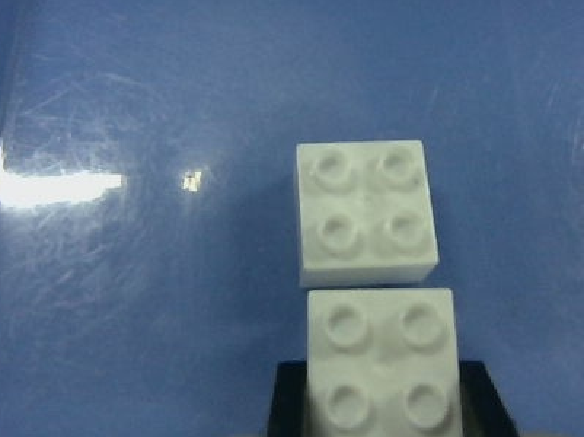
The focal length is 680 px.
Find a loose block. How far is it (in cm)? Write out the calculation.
Pixel: (366, 210)
Edge pixels: (299, 215), (432, 210)
Span in the image = sqrt((432 - 299)^2 + (215 - 210)^2) = 133 px
Real span ≈ 3.2 cm
Depth = focal length * real span / span in the image = 680 * 3.2 / 133 = 16.4 cm
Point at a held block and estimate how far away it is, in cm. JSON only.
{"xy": [383, 372], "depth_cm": 14.2}
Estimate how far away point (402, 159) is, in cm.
16.7
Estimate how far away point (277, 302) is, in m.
0.17
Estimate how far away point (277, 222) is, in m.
0.18
